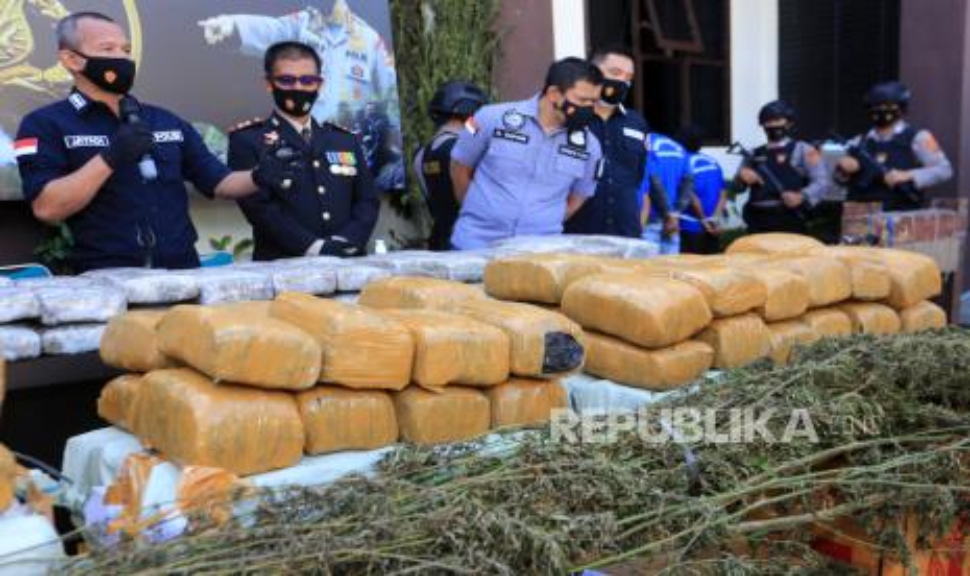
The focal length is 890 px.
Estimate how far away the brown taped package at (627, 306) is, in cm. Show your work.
Endpoints: (561, 301), (713, 318)
Actual span ≈ 41.0 cm
Span in the image = √((713 - 561)² + (318 - 301)²) = 153 px
Depth = focal length × actual span / span in the image = 890 × 41.0 / 153 = 238.5 cm
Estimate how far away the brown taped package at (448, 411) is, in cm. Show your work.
Endpoints: (396, 415), (491, 413)
Actual span ≈ 20.6 cm
Span in the image = √((491 - 396)² + (415 - 413)²) = 95 px
Depth = focal length × actual span / span in the image = 890 × 20.6 / 95 = 193.0 cm
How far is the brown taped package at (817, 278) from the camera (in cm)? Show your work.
Endpoints: (773, 266), (843, 264)
Actual span ≈ 22.1 cm
Span in the image = √((843 - 773)² + (266 - 264)²) = 70 px
Depth = focal length × actual span / span in the image = 890 × 22.1 / 70 = 281.0 cm
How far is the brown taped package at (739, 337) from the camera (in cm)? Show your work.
Endpoints: (699, 339), (767, 325)
Actual span ≈ 20.0 cm
Span in the image = √((767 - 699)² + (339 - 325)²) = 69 px
Depth = focal length × actual span / span in the image = 890 × 20.0 / 69 = 258.0 cm
